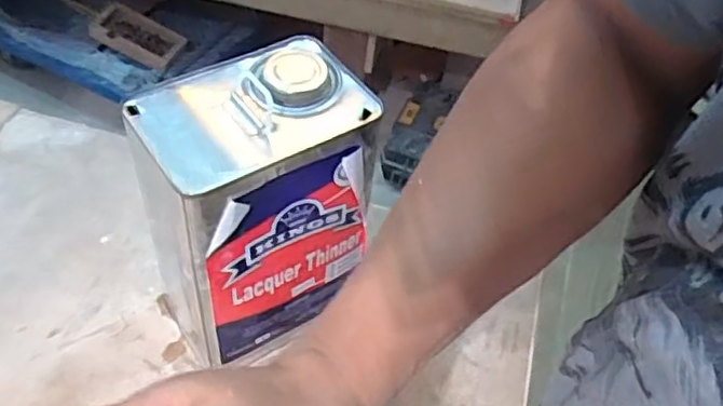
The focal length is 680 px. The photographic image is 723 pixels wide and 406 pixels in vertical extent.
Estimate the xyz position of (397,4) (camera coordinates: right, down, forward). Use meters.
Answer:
(0.075, -0.409, 1.409)

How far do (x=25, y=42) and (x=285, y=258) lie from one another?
1631mm

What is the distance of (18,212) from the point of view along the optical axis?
68.9 cm

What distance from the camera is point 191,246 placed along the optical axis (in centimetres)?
45.4

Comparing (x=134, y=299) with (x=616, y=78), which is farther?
(x=134, y=299)

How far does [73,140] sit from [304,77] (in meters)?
0.387

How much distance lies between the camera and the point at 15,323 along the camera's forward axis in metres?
0.607

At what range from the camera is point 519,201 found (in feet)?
0.942

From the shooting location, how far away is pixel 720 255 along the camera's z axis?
0.266 m

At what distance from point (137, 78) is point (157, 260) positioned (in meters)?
1.164

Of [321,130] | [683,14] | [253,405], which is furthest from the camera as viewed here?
[321,130]

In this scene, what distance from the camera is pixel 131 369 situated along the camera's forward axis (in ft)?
1.947

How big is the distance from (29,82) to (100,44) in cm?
42.8

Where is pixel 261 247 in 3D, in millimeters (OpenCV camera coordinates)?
(-72, 32, 490)

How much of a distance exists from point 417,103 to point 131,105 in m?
1.372

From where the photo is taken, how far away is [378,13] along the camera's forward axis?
4.711 ft

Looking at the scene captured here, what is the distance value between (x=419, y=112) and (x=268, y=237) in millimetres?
1332

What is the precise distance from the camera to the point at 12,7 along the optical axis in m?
1.847

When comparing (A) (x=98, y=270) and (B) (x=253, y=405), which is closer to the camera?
(B) (x=253, y=405)

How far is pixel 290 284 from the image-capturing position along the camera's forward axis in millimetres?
545

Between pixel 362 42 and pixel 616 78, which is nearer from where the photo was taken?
pixel 616 78

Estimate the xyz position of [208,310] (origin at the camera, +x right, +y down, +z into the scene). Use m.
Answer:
(-0.114, 0.080, 0.510)

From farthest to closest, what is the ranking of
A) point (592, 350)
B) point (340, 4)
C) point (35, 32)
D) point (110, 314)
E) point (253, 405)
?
point (35, 32) > point (340, 4) > point (110, 314) > point (592, 350) > point (253, 405)
